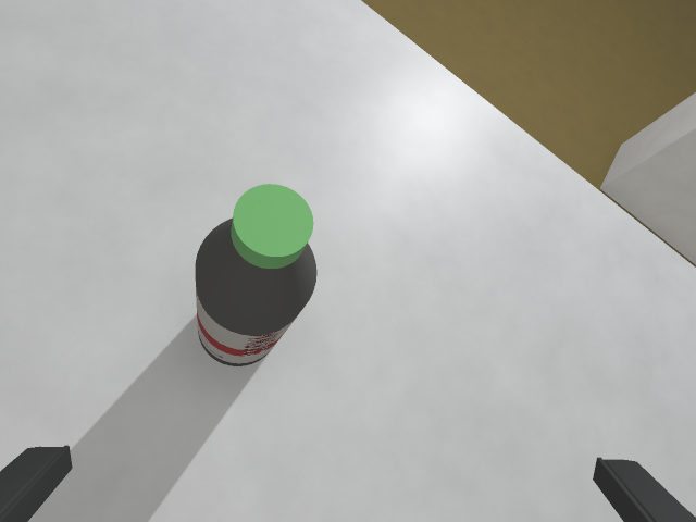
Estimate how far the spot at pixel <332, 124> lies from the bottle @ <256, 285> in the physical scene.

roughly 0.269 m

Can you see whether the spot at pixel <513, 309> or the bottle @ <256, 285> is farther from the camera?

It's the spot at pixel <513, 309>.

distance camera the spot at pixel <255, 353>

It's about 0.280 m away.

